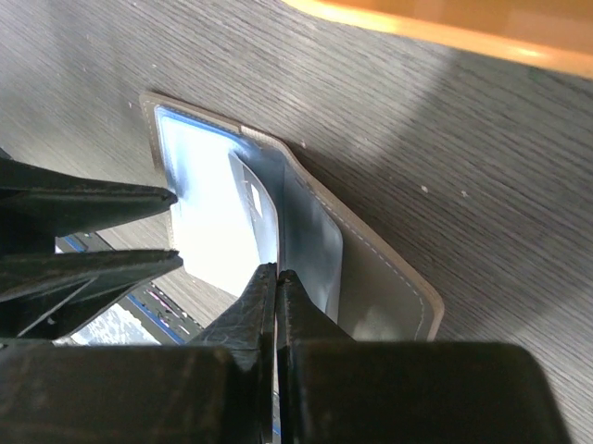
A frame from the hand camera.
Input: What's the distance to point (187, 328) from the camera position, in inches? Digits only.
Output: 13.2
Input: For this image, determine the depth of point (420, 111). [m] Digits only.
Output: 0.110
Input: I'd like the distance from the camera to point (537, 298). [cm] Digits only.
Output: 12.1
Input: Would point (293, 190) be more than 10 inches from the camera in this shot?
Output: No.
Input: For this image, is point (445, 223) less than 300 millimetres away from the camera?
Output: Yes.
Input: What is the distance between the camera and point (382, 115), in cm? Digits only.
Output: 11.8
